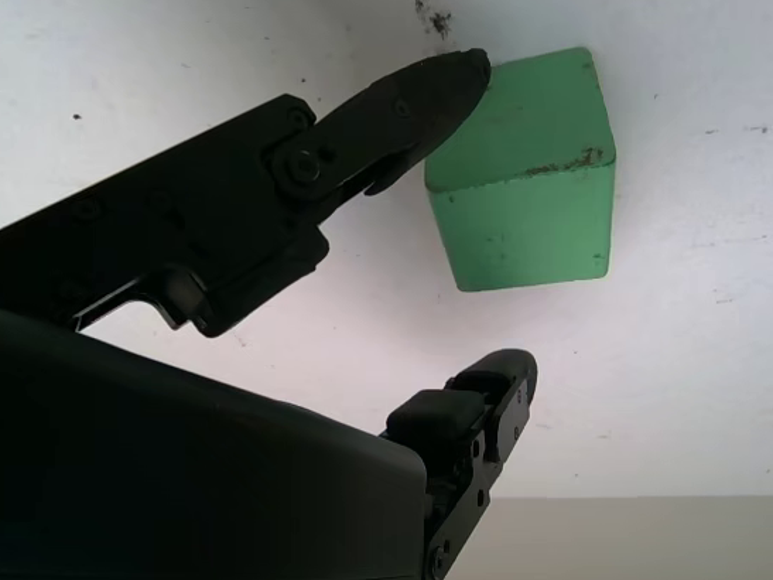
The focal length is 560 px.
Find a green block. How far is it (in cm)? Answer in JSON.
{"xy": [522, 181], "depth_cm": 13.7}
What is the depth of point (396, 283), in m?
0.265
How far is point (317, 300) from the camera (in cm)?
28.4
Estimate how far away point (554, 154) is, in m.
0.137
